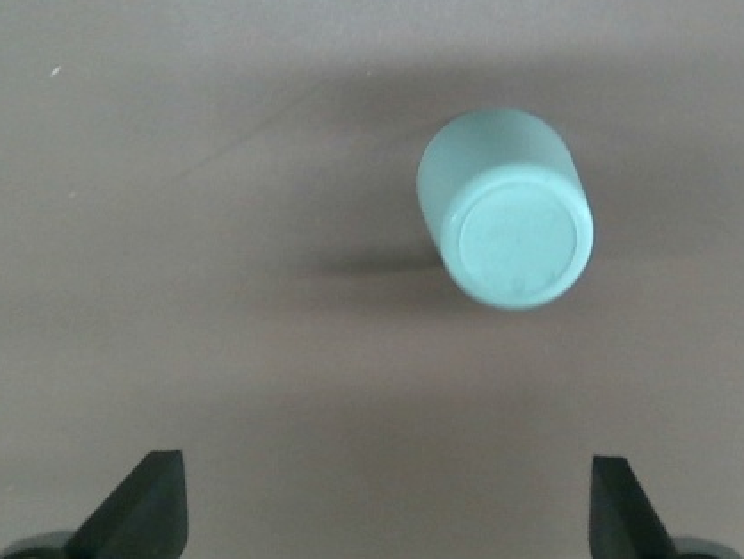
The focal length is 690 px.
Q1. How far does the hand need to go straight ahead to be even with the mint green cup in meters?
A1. 0.091m.

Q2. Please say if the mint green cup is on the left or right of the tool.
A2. Right.

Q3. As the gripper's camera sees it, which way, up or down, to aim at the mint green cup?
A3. Up.

